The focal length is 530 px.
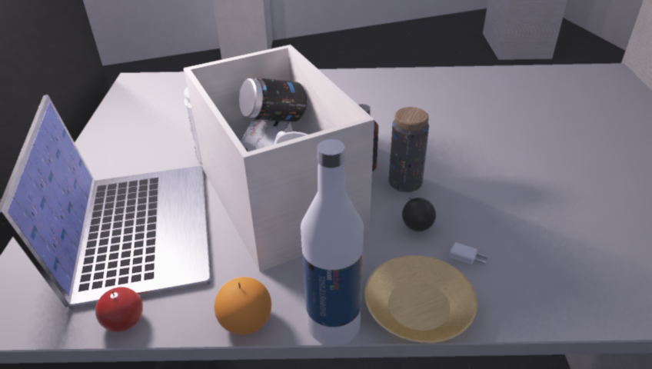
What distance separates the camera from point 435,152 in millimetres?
1084

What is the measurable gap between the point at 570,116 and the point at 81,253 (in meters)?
1.029

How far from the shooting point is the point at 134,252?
85.6 cm

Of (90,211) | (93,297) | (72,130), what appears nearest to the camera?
(93,297)

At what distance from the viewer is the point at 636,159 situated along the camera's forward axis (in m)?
1.052

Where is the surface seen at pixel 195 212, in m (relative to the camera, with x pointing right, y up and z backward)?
(-0.228, -0.049, -0.932)

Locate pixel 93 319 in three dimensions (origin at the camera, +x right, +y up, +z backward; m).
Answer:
(-0.336, -0.195, -0.769)

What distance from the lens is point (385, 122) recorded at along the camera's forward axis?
1178 millimetres

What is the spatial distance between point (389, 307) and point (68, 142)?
24.34 inches

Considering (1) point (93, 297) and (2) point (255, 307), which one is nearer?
(2) point (255, 307)

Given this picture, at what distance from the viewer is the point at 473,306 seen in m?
0.746

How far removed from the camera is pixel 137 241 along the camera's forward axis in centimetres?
87.7

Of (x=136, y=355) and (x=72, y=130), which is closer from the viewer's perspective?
(x=136, y=355)

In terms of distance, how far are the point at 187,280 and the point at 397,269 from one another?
32.0cm

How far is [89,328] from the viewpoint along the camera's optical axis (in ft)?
2.483

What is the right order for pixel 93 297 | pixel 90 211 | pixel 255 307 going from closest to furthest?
pixel 255 307 → pixel 93 297 → pixel 90 211

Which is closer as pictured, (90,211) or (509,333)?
(509,333)

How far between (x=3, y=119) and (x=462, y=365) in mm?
1478

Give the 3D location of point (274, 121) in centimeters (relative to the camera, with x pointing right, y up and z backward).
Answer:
(-9.5, 11.4, -97.1)

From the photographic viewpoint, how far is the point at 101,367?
1357mm

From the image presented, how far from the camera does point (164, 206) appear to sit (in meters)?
0.947

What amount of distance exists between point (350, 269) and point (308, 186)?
0.180 meters

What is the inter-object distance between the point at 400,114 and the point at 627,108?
0.630m
